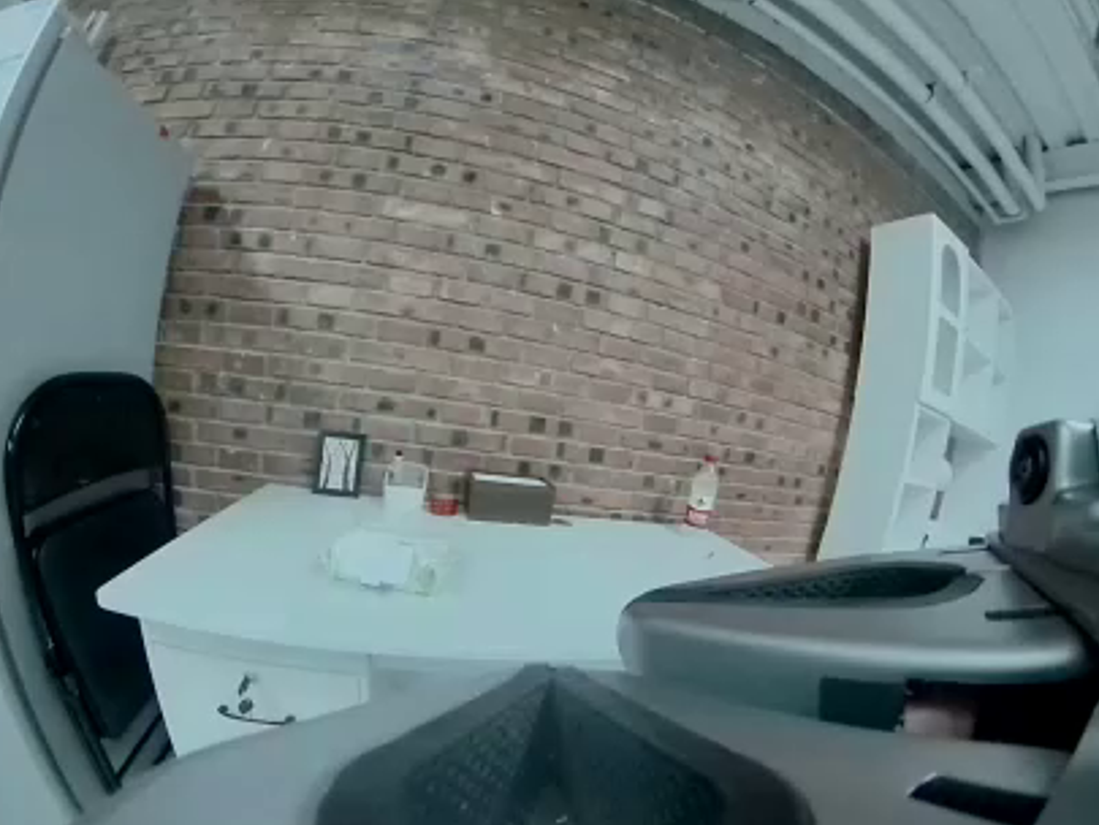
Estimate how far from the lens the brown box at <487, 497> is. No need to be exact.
915 mm.

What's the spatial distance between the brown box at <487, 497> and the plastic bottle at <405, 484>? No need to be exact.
215 mm.

